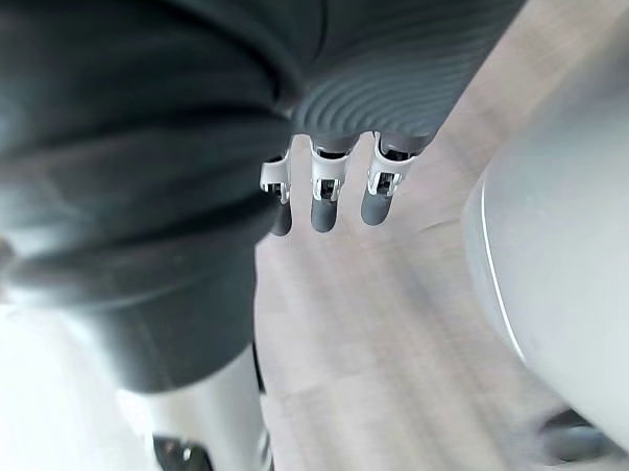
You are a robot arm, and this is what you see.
hey which is further back, the point at (x=209, y=457) or the point at (x=607, y=243) -> point at (x=607, y=243)
Has the point at (x=515, y=426) got more than 900 millimetres of space between it and the camera? (Y/N) -> N
What's the distance to the point at (x=206, y=302) from the camera position? (in mm) No need to be exact. Just the number. -> 63
What's the camera depth reading for the point at (x=22, y=274)? (in mm) No need to be exact. Just the number. -> 49
Estimate the distance between the camera and the point at (x=306, y=114). (in mm) No need to be exact. Just the number. -> 81
Let me know the depth of the point at (x=431, y=242). (in mm) No need to be exact. Just the number. -> 539
how far away is the point at (x=431, y=242) from the point at (x=22, y=274)
(in mm) No need to be exact. Just the number. -> 547
Any idea how far the point at (x=206, y=302) is from the point at (x=209, y=457)? (in mm) No need to be exact. Just the number. -> 38
